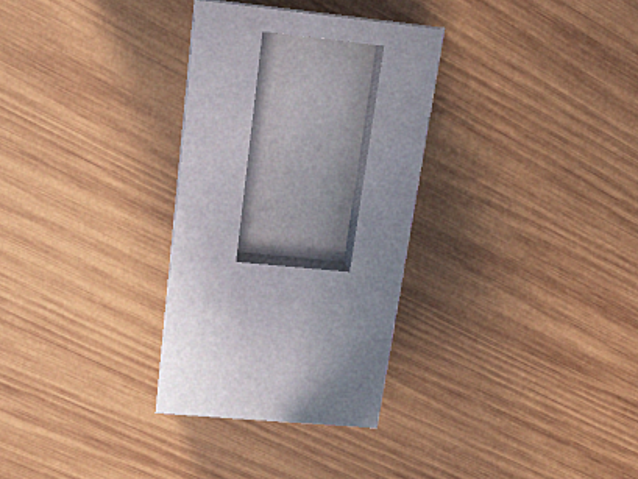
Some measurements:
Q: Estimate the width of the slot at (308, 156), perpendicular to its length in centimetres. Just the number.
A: 2.6
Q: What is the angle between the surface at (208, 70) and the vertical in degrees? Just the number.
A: 90
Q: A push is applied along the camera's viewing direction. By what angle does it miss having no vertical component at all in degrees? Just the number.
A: 70
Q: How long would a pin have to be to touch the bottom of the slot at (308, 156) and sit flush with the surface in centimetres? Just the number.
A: 0.7
